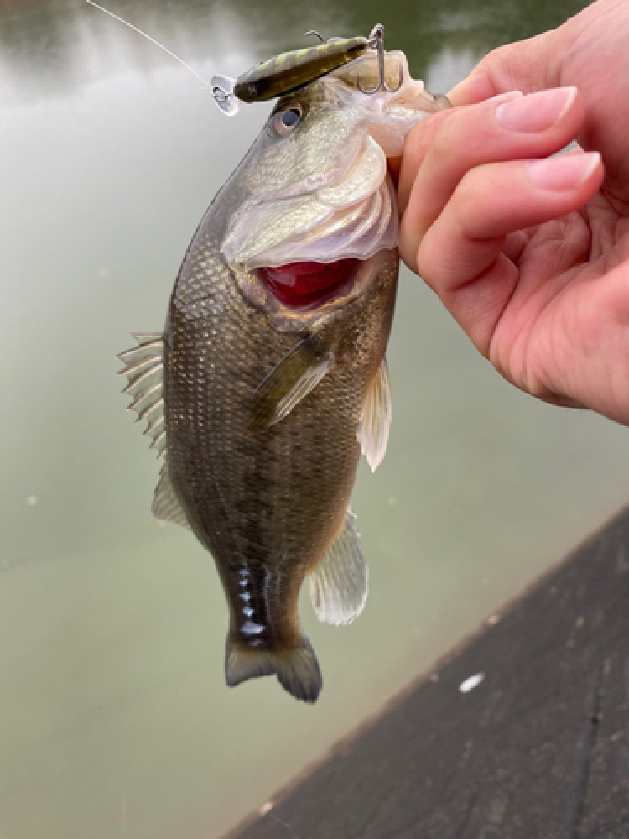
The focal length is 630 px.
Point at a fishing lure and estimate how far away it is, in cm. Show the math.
Pixel: (299, 71)
Opposite edges: (213, 94), (383, 47)
Apparent span = √((383 - 213)² + (94 - 47)²) = 176 px
True span ≈ 4.0 cm
Distance from the camera = focal length × true span / apparent span = 630 × 4.0 / 176 = 14.3 cm
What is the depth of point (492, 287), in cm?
16.8
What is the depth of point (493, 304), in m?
0.171
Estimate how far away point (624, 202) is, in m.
0.161
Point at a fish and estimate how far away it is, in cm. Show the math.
Pixel: (285, 361)
Opposite edges: (235, 683), (336, 69)
Apparent span = √((336 - 235)² + (683 - 69)²) = 622 px
True span ≈ 17.7 cm
Distance from the camera = focal length × true span / apparent span = 630 × 17.7 / 622 = 17.9 cm
